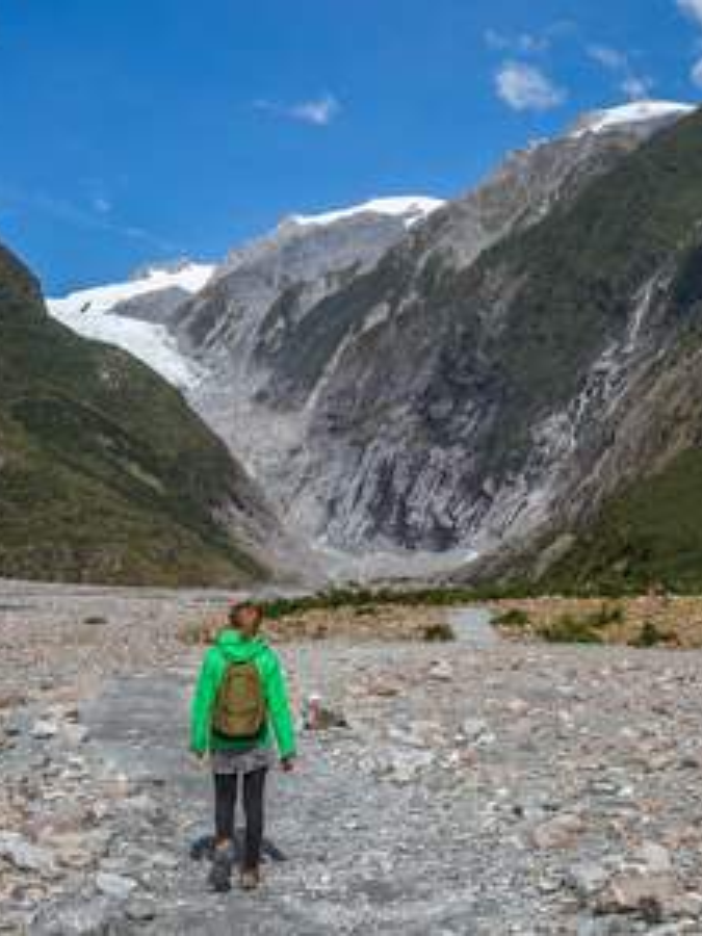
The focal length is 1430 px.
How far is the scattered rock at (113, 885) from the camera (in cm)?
1130.5
